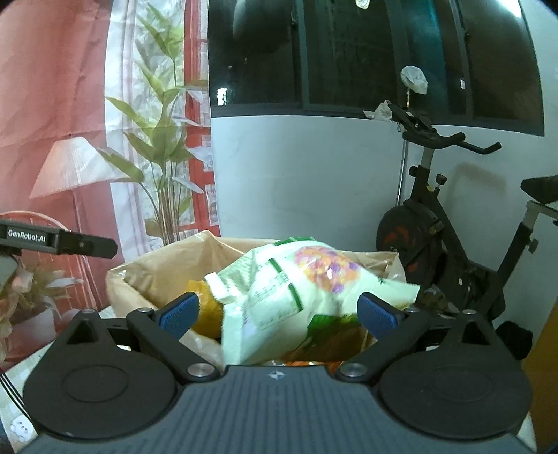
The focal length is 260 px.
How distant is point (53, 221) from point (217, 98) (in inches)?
40.10

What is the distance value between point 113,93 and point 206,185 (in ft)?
1.444

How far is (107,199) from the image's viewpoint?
1.815 ft

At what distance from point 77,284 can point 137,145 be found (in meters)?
0.397

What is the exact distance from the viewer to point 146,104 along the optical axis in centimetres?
59.3

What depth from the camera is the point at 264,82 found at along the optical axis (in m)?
1.248

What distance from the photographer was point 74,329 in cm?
6.3

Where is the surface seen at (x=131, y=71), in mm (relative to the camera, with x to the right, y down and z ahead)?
(-391, -427, 521)

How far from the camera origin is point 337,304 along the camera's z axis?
16.6 centimetres

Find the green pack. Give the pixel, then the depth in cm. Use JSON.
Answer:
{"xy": [296, 290], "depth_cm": 16.2}

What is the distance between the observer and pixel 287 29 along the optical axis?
3.870 ft

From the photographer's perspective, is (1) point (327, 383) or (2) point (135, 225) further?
(2) point (135, 225)

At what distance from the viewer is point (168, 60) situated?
0.610m

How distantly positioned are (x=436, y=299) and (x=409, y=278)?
21.0 centimetres

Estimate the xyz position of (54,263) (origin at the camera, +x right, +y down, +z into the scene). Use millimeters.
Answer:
(-522, 78, 439)

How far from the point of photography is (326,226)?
1.410 meters

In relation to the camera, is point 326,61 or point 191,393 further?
point 326,61
